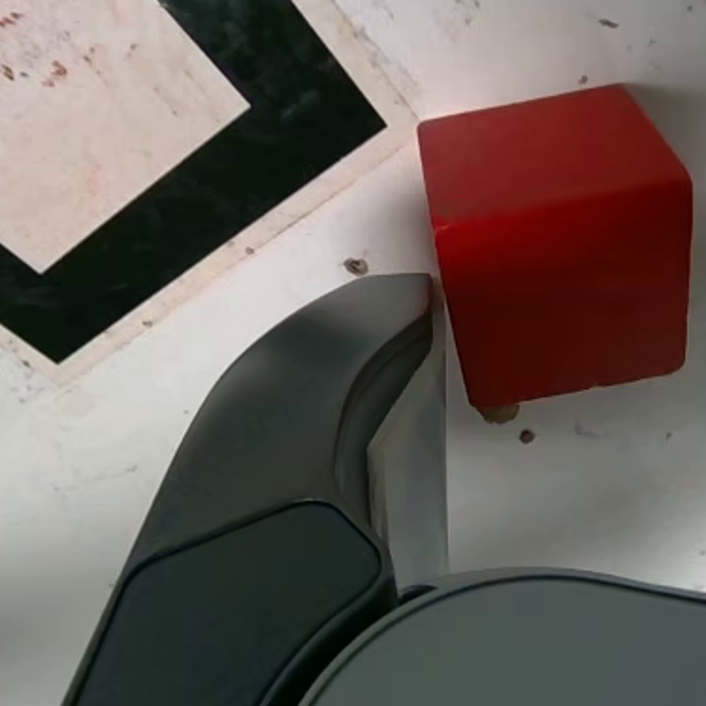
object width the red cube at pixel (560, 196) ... 4 centimetres
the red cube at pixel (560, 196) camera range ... 11 centimetres
